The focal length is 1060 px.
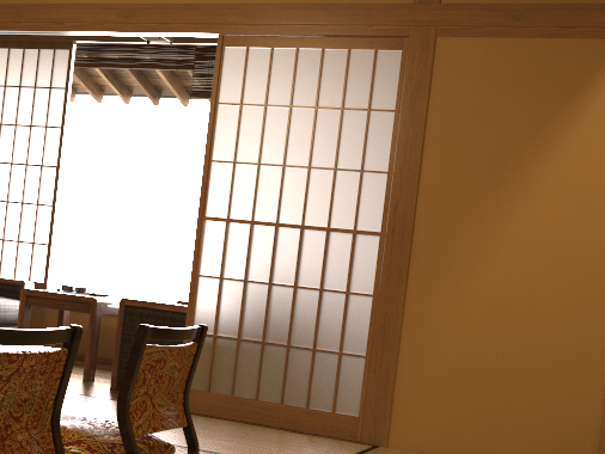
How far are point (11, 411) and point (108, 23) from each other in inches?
136

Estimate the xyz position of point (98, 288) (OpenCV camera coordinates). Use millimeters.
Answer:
(-2468, 742, 12671)

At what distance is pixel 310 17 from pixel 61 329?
295 cm

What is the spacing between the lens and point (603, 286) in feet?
15.6

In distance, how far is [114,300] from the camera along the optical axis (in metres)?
6.38

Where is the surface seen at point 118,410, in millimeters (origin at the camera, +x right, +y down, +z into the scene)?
(-568, 568, 3223)

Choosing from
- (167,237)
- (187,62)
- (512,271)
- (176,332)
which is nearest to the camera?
(176,332)

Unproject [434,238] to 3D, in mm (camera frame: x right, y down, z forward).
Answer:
(608, 57, 5018)

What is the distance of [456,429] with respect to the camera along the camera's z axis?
16.1ft

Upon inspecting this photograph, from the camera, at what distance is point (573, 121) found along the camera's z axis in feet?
16.0

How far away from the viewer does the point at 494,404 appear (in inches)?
192

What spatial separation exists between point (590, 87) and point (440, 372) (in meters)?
1.42

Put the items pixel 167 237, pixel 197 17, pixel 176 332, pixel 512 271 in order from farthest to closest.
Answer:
pixel 167 237
pixel 197 17
pixel 512 271
pixel 176 332

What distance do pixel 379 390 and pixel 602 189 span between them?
1.34 metres

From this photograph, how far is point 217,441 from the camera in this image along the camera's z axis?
4539 mm

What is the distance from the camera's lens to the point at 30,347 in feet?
13.3

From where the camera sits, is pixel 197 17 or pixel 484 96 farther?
pixel 197 17

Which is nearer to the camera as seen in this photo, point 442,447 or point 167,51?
point 442,447

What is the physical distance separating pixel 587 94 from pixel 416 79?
763mm

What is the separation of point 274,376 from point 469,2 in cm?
347

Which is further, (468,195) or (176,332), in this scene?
(468,195)

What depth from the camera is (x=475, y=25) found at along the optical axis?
5.03 meters

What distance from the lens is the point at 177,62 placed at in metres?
7.46
